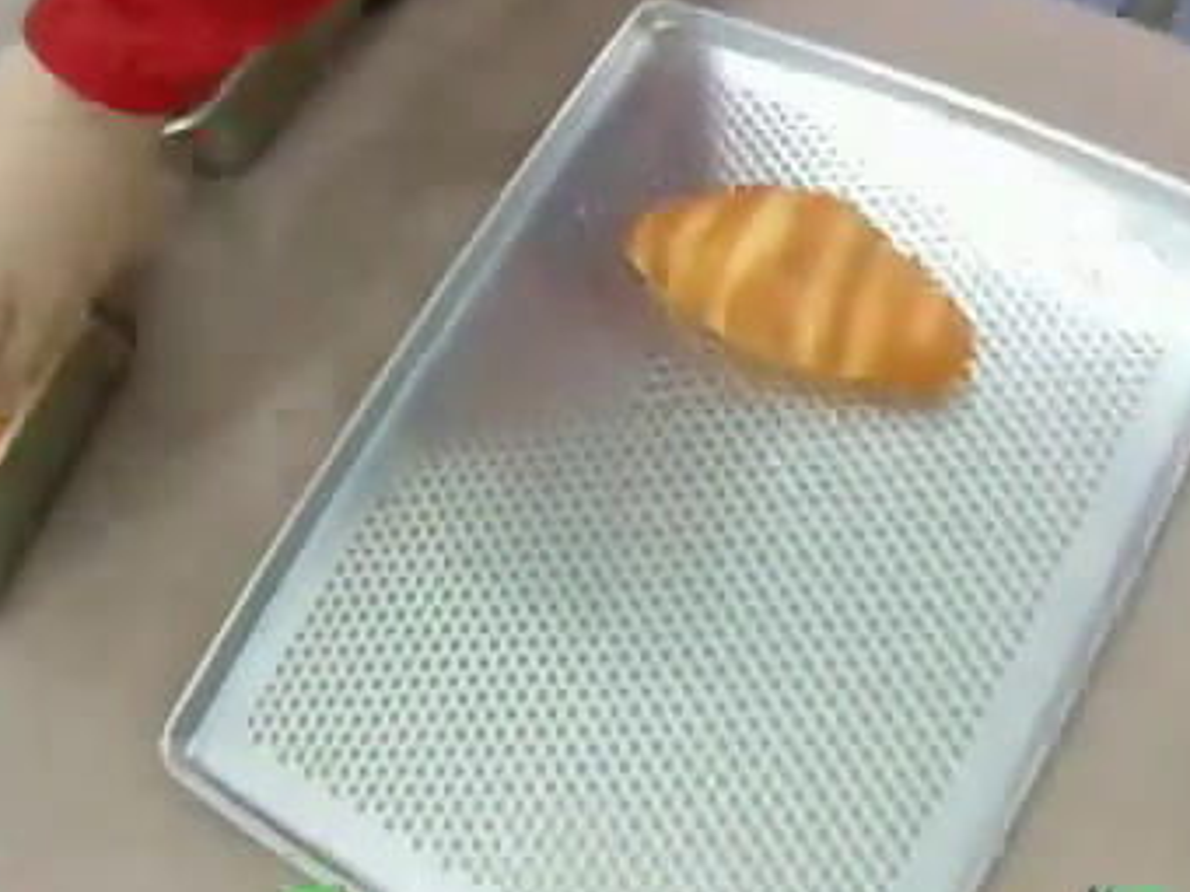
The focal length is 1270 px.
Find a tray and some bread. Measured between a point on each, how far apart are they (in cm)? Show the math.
Tray: pixel (659, 701), depth ≈ 46.8 cm
Bread: pixel (792, 285), depth ≈ 45.8 cm
Offset across the image ≈ 16.1 cm
Depth offset = 46.8 - 45.8 = 1.0 cm
Total distance = sqrt(offset across the image^2 + depth offset^2) = sqrt(16.1^2 + 1.0^2) = 16.1 cm
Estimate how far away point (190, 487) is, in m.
0.529
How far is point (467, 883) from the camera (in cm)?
45.8
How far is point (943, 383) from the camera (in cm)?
47.6
